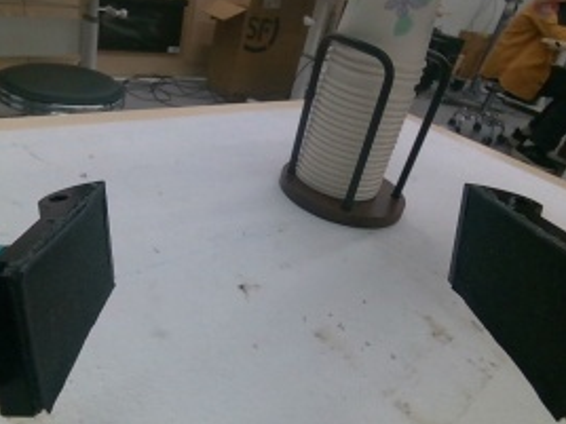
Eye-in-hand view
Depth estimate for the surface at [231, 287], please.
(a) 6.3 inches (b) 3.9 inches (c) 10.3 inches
c
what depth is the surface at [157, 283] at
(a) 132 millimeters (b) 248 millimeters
b
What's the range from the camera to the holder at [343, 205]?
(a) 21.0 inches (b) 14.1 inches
b
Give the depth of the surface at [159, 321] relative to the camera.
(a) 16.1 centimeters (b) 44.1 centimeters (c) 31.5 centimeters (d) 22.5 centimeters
d
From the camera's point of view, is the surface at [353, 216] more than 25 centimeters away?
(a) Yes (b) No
a
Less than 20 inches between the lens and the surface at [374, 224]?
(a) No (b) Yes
b
